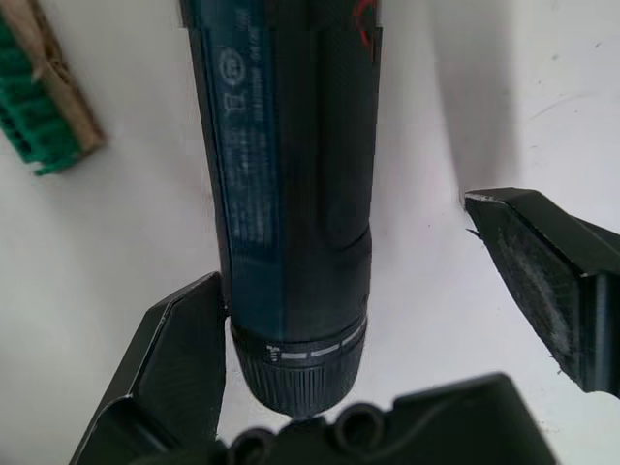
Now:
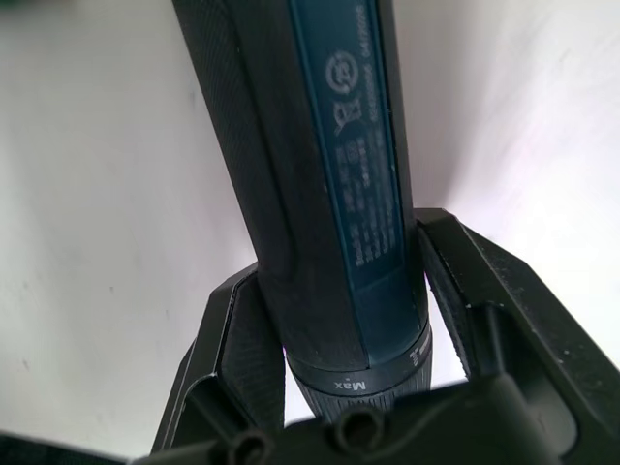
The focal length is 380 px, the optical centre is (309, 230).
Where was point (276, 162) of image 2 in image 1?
moved
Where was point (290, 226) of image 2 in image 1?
moved
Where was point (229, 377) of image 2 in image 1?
on the gripper
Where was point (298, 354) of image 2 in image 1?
on the gripper
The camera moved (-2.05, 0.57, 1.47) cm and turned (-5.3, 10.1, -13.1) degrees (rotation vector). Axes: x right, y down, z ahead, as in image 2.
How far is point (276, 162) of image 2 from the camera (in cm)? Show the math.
Same point in image 1: it moved, so can't triangulate
Depth by eye ≈ 6.2 cm
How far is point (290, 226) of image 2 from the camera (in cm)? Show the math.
Same point in image 1: it moved, so can't triangulate
Depth by eye ≈ 6.6 cm
